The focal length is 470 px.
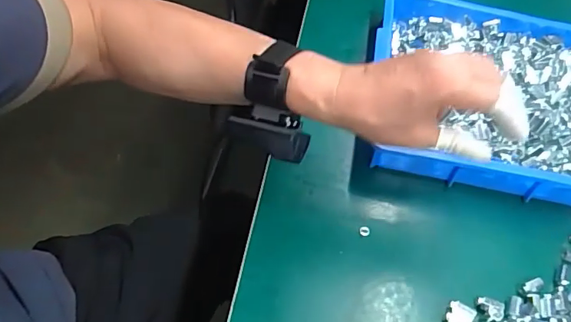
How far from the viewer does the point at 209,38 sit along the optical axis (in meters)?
0.380

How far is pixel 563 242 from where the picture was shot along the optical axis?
438mm

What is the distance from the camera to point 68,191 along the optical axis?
4.495 ft

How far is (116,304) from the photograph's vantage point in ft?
1.874

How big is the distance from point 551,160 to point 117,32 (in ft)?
1.429

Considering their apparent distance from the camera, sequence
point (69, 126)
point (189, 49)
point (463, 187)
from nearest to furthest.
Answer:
point (189, 49)
point (463, 187)
point (69, 126)

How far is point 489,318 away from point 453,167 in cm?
14.1

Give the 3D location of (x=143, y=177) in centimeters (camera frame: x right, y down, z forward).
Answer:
(-39.0, 4.1, 134.0)

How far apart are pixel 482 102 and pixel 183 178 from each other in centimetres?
109.0

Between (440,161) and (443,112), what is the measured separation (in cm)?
12.2

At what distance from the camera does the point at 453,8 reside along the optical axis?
1.987 ft

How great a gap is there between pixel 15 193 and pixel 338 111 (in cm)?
129.9

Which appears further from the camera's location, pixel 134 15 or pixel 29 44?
pixel 134 15

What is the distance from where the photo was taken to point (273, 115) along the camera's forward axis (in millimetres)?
392

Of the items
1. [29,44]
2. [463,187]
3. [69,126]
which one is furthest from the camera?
[69,126]

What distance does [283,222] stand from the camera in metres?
0.426

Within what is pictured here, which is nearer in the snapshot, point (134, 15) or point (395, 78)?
point (395, 78)

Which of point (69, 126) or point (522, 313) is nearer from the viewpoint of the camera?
point (522, 313)

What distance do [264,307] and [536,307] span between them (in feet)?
0.764

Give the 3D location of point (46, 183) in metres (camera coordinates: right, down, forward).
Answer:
(-0.668, 0.058, 1.377)

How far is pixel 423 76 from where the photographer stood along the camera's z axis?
32.6 centimetres

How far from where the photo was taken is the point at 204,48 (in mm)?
378

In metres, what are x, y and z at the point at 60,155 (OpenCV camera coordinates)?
(-0.629, -0.019, 1.370)
